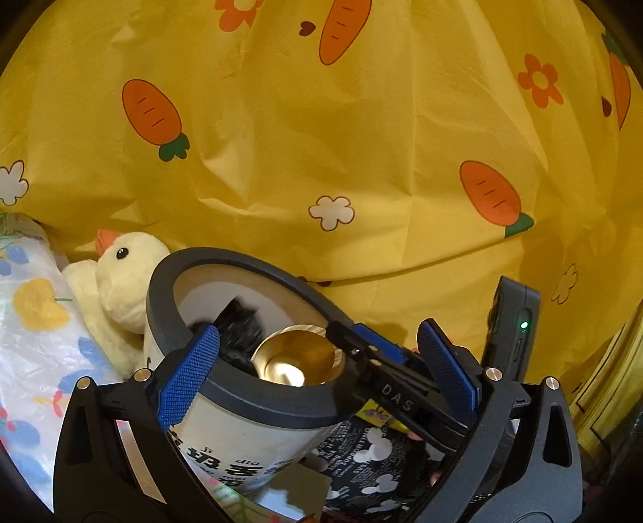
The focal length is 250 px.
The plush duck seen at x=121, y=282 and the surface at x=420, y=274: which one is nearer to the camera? the plush duck seen at x=121, y=282
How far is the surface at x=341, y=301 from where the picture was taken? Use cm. Roughly 42.8 cm from the viewpoint.
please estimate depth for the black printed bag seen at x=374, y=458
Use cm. 31.1 cm, roughly.
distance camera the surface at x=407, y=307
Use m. Roughly 0.390 m from the viewpoint.
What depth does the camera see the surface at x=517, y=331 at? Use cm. Looks like 9.3 cm.
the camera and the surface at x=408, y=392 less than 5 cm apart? No.
